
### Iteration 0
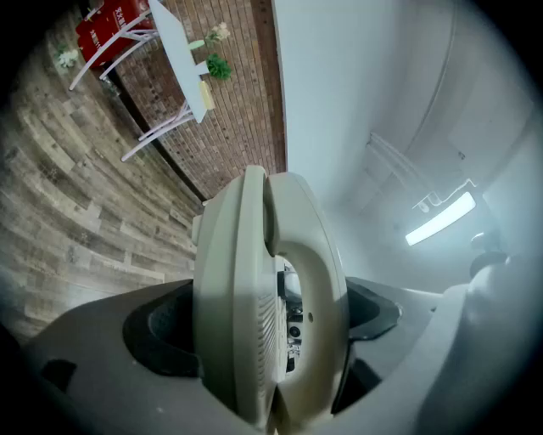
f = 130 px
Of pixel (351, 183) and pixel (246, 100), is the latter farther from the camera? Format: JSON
{"result": false}
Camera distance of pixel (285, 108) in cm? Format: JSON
{"result_cm": 101.7}
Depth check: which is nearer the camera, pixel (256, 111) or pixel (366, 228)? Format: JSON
{"result": "pixel (256, 111)"}
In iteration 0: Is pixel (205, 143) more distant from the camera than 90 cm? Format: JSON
{"result": true}
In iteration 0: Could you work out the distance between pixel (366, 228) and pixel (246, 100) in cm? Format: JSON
{"result_cm": 352.8}

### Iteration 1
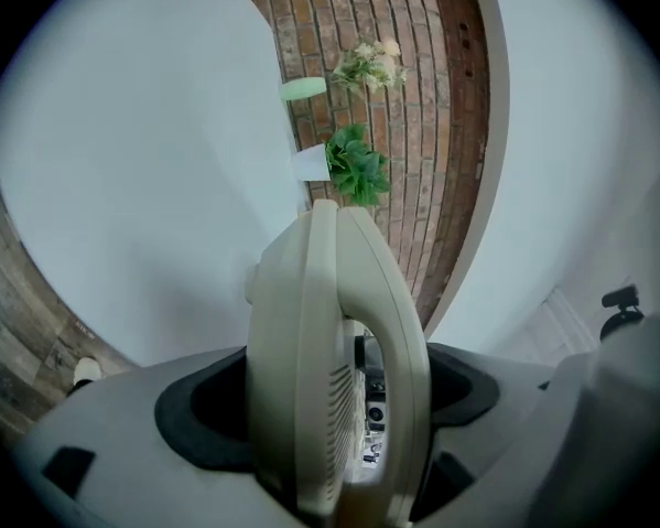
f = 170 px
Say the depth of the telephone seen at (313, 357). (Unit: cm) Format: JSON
{"result_cm": 5.8}
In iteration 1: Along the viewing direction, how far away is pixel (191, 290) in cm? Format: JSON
{"result_cm": 11.7}

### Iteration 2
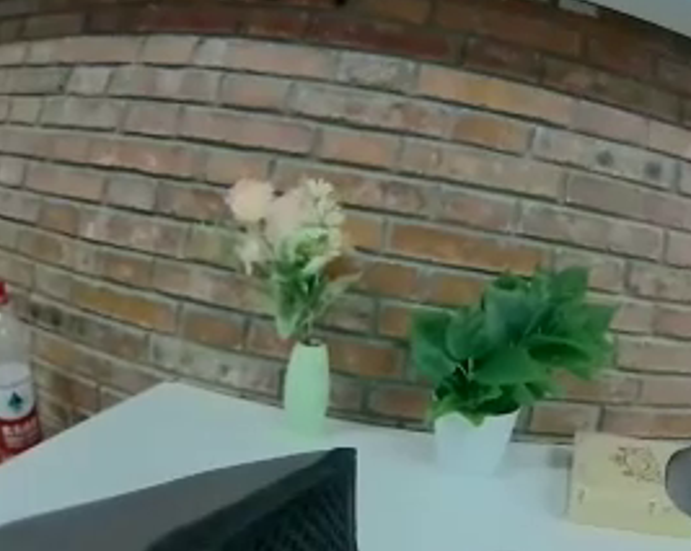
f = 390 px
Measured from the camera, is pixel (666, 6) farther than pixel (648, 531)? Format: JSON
{"result": true}
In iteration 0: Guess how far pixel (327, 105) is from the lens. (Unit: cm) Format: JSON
{"result_cm": 104.7}
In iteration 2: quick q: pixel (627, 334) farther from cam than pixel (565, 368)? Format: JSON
{"result": true}
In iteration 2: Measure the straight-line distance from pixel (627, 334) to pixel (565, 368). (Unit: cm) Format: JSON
{"result_cm": 19.9}
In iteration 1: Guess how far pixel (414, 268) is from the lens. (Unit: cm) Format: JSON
{"result_cm": 82.8}
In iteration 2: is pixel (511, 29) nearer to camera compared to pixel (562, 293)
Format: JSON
{"result": false}
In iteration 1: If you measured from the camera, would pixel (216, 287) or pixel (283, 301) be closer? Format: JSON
{"result": "pixel (283, 301)"}
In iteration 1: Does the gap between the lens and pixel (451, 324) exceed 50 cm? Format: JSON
{"result": true}
